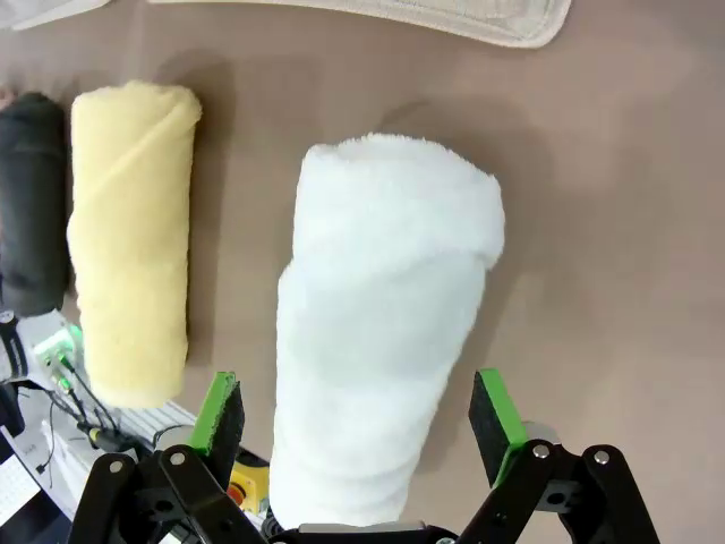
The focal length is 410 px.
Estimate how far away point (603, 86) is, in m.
0.15
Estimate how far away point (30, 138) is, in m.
0.24
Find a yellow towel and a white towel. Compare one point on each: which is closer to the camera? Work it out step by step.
Yellow towel: pixel (128, 243), depth ≈ 20.1 cm
White towel: pixel (380, 329), depth ≈ 13.4 cm
Depths: 13.4 < 20.1
Closer: white towel
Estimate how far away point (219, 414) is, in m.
0.12
